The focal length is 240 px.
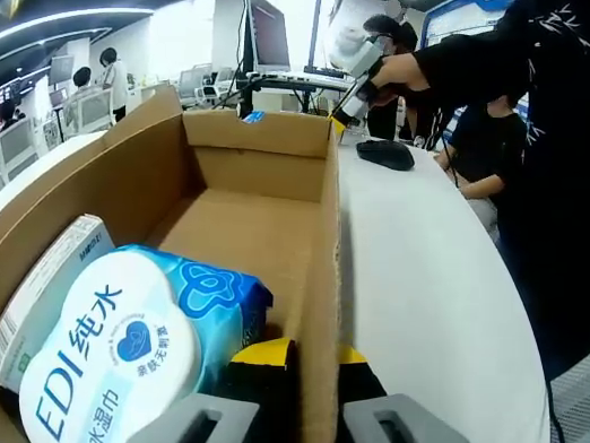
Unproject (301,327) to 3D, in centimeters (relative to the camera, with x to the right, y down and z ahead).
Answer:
(0.4, 5.9, 12.5)

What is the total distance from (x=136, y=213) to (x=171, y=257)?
9.7 cm

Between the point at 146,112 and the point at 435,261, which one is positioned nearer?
the point at 435,261

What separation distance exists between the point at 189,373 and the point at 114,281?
5.2 cm

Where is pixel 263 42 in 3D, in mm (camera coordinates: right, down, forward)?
(-79, -469, 489)

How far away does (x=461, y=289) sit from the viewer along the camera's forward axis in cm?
16.5

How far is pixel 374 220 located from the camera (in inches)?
9.17

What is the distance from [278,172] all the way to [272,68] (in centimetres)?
51.1

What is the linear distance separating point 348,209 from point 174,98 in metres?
0.220

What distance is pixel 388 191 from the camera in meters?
0.286

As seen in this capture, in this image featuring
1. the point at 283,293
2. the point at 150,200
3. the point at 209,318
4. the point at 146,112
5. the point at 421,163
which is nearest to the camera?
the point at 209,318

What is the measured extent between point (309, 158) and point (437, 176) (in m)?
0.271

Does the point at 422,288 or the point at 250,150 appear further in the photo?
the point at 250,150

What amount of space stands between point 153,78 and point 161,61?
357 mm

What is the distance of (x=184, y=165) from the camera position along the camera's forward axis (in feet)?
0.753

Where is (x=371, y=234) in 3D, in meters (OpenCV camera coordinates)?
(0.071, 0.012, 0.215)

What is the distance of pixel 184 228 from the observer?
199 millimetres

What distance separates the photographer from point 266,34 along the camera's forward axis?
0.496 metres

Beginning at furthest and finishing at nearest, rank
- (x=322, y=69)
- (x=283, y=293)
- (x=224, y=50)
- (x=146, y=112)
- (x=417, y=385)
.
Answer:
(x=224, y=50) > (x=322, y=69) > (x=146, y=112) > (x=283, y=293) > (x=417, y=385)

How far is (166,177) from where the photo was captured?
0.204m

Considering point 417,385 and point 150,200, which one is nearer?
point 417,385

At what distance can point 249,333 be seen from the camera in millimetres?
92

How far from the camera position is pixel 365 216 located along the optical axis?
9.34 inches
